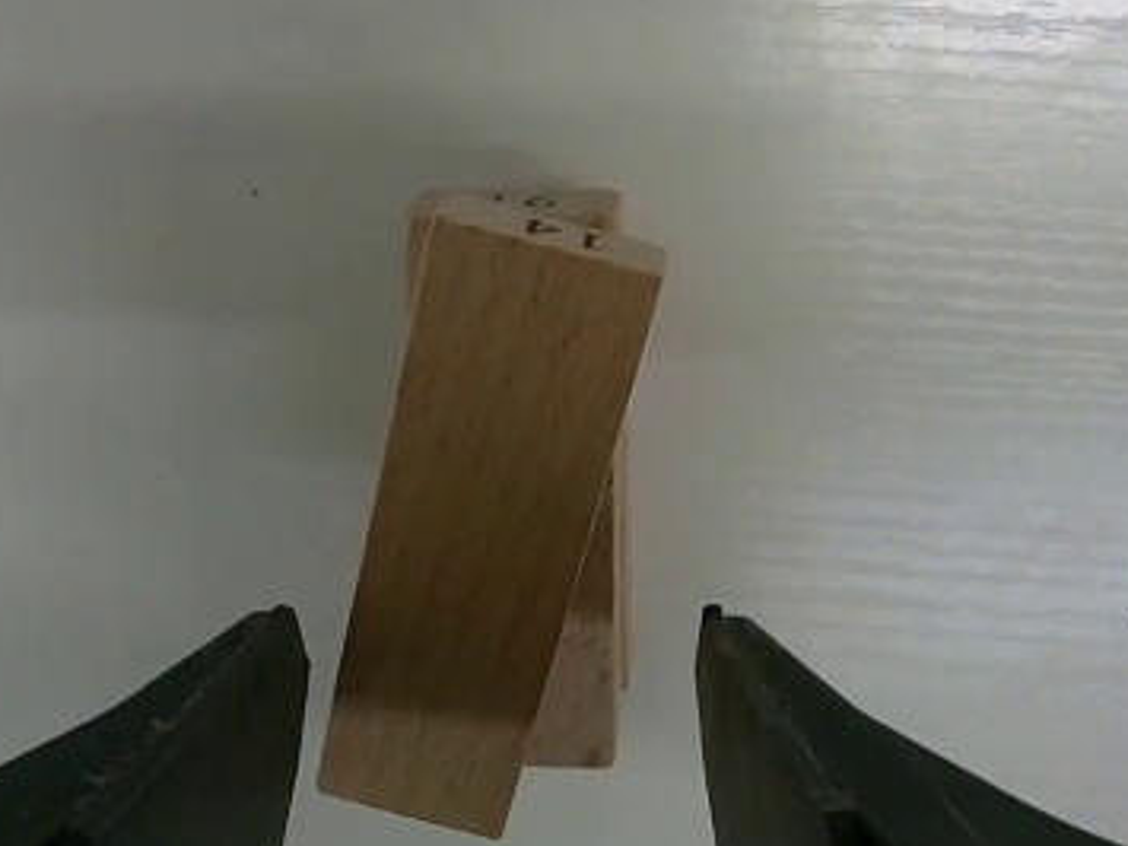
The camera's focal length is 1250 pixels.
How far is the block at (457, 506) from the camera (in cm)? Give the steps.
Physical size ≈ 2.4 cm
Edges: (380, 485), (585, 542)
Apparent size = √((585 - 380)² + (542 - 485)²) = 213 px
Distance from the camera = focal length · physical size / apparent size = 1250 · 2.4 / 213 = 14.1 cm
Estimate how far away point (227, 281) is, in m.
0.191
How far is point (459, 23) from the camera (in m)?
0.173
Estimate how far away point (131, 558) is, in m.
0.212
